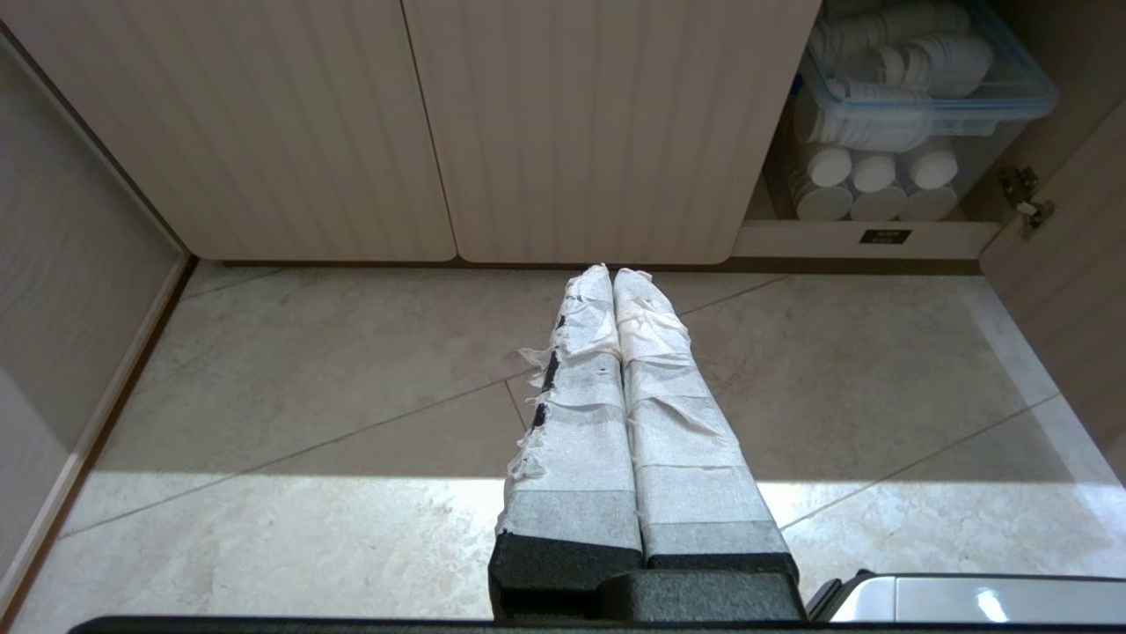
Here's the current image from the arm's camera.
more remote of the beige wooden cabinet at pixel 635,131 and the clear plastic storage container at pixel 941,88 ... The clear plastic storage container.
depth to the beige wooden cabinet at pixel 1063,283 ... 757 mm.
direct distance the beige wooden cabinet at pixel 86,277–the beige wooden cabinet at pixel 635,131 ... 750 mm.
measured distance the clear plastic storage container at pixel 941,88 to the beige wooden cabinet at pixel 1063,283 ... 322 mm.
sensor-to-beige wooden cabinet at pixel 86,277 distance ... 758 mm.
